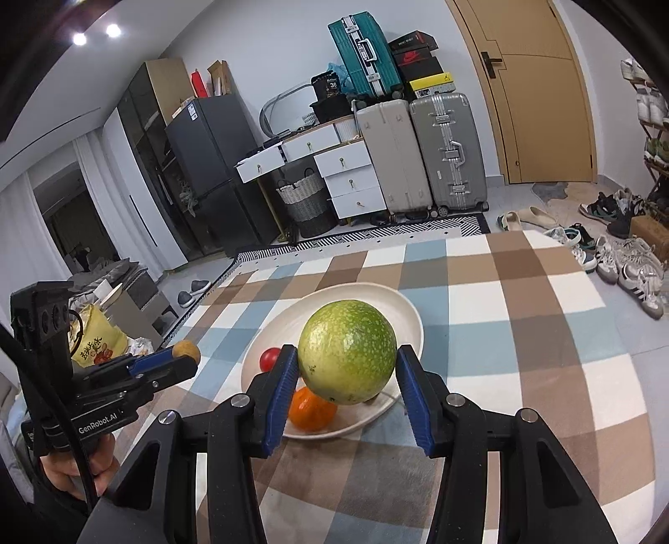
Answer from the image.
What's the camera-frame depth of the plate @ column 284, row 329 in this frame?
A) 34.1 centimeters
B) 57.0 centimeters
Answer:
A) 34.1 centimeters
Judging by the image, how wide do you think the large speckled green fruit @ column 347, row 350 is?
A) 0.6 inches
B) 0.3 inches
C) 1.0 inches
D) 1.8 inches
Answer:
D) 1.8 inches
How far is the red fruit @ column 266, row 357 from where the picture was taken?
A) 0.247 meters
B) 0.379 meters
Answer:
A) 0.247 meters
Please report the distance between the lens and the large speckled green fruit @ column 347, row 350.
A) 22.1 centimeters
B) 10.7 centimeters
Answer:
B) 10.7 centimeters
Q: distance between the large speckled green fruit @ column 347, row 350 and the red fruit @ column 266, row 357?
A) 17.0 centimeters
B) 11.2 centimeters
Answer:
A) 17.0 centimeters
